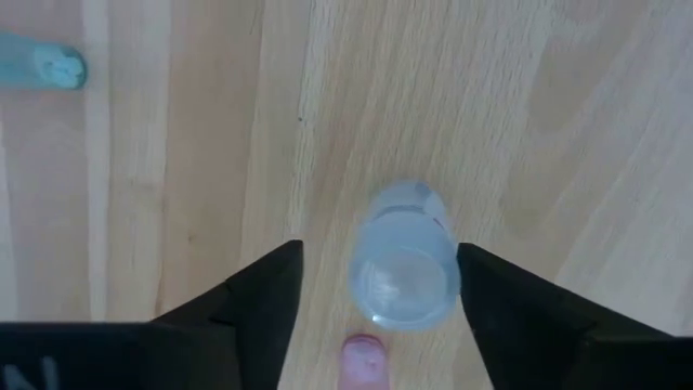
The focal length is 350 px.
Any idea how far the green bottle at pixel x=43, y=67 is from the spot at pixel x=30, y=167, in centimetres? Round it. Digits only.
7
If I'm looking through this camera, how far away is the spot at pixel x=30, y=167, in centimetres? Round it. Digits only.
20
Which is the far one, the spot at pixel x=75, y=290 or the spot at pixel x=560, y=265?
spot at pixel x=75, y=290
Estimate how far from the lens the green bottle at pixel x=43, y=67 is. In centimetres, please. Round it. Digits only.
17
Give me the range from the camera to the spot at pixel x=275, y=209. In centimetres, please. Round it. Digits only.
17
What's the depth to the spot at pixel x=635, y=289, in centimetres? Round it. Digits only.
16
